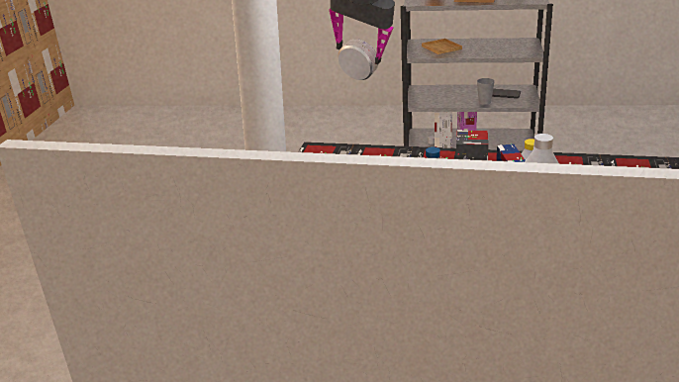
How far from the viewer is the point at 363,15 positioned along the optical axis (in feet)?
4.588

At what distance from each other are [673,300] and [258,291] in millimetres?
447

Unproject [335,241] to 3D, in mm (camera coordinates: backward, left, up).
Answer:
(-766, 5, -55)

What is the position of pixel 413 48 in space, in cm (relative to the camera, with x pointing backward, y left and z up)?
(-280.1, -29.2, 56.2)

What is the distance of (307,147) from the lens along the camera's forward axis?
1916mm

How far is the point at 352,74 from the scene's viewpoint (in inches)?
59.86

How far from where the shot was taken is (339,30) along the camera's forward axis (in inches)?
57.95

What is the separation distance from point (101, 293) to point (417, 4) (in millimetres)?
2004

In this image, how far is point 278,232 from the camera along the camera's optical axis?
776mm

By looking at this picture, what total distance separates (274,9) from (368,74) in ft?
1.109

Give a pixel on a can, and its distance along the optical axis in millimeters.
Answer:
(357, 59), 1485 millimeters

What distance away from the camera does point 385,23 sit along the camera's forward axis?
54.63 inches

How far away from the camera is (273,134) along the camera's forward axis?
1292 millimetres

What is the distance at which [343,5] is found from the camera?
140.8 cm
